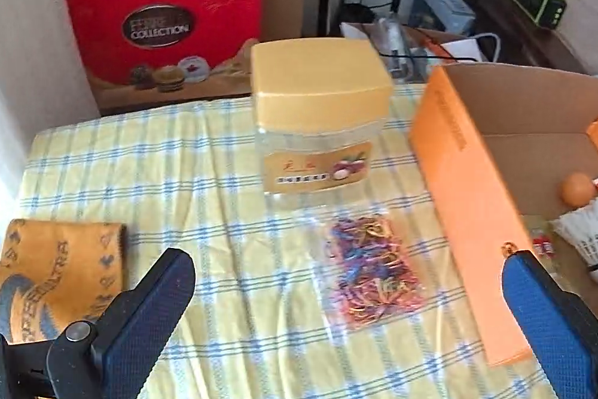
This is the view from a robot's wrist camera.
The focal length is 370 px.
would the yellow lid be more than 200 mm across nope
Of the two, the yellow lid and the orange cardboard box at [498, 135], which one is farther back? Tell me briefly. Farther: the orange cardboard box
